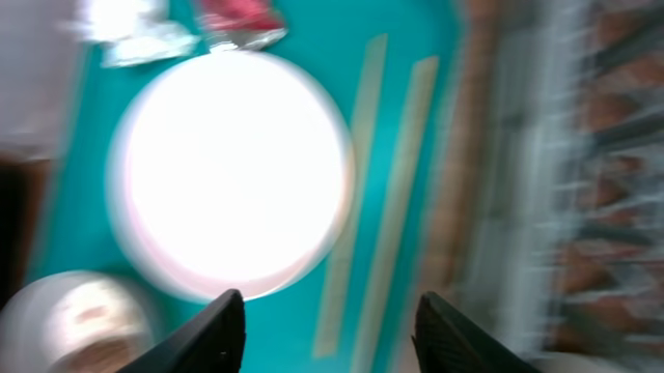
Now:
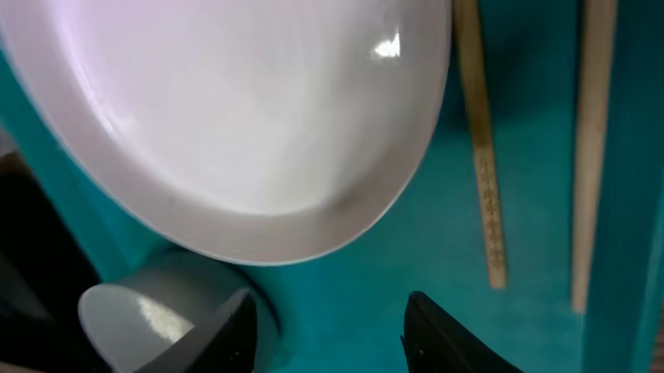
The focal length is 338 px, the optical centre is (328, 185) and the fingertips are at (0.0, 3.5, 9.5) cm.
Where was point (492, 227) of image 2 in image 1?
[329, 317]
